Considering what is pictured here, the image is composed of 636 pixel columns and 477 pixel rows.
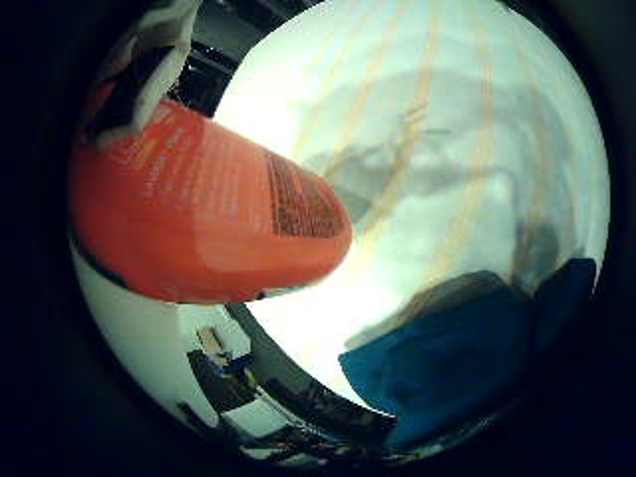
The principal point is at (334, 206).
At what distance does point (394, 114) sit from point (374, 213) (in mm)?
100

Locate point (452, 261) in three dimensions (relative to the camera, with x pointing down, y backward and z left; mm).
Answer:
(50, -93, -89)

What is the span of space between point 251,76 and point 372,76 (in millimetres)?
558

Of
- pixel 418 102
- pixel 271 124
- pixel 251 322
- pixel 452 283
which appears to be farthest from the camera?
pixel 251 322

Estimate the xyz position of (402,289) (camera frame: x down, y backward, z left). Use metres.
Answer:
(0.077, -0.107, -0.054)

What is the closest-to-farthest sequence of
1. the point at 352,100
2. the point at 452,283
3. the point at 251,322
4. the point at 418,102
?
the point at 452,283 → the point at 418,102 → the point at 352,100 → the point at 251,322

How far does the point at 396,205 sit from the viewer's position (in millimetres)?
122

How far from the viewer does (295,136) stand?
20.5cm

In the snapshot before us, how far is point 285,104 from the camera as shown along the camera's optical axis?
0.238m

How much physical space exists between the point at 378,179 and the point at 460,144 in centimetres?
7.9

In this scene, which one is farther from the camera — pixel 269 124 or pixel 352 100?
pixel 269 124

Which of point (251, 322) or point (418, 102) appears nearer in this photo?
point (418, 102)

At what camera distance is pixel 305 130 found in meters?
0.195

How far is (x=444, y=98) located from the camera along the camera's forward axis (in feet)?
0.353

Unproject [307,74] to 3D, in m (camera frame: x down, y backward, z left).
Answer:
(-0.227, -0.224, 0.057)

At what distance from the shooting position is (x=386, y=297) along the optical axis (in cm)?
11.2

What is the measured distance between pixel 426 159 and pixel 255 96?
1.474ft

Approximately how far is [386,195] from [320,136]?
0.358 ft

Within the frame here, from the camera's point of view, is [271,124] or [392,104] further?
[271,124]

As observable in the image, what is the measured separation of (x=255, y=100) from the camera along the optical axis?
1.063 feet

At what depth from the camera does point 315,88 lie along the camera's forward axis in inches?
8.00

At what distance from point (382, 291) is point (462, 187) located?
10.9cm

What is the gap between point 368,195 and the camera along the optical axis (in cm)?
13.6
